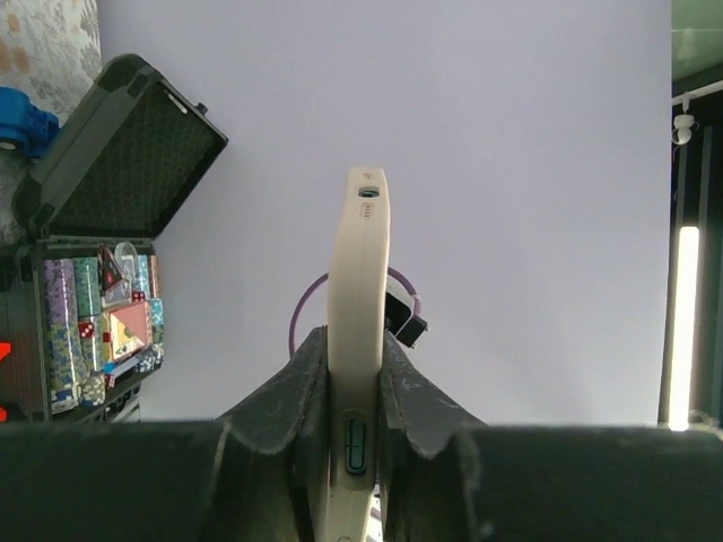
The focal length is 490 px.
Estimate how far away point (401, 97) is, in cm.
81.3
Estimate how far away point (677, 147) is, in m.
2.449
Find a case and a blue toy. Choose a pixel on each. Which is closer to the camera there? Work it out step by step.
Case: pixel (102, 192), depth ≈ 58.8 cm
Blue toy: pixel (23, 129), depth ≈ 50.5 cm
Compare the depths: 50.5 < 58.8
Closer to the camera: blue toy
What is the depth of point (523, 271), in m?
0.844
